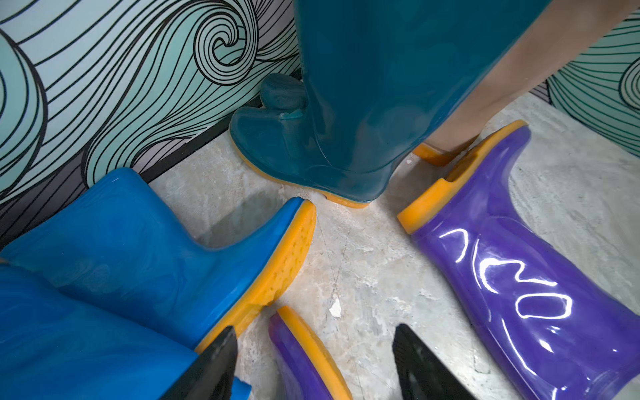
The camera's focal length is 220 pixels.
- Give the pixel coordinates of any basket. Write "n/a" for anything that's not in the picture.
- n/a
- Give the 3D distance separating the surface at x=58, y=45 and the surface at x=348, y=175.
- I get 319 mm.
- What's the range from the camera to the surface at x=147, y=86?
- It's about 295 mm away.
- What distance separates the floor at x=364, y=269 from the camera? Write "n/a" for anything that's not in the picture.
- Its depth is about 298 mm.
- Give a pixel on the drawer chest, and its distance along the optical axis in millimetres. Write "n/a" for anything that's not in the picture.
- n/a
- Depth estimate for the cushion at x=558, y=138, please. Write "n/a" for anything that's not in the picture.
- n/a
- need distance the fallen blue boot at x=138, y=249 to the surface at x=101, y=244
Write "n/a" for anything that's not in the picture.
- ~46 mm
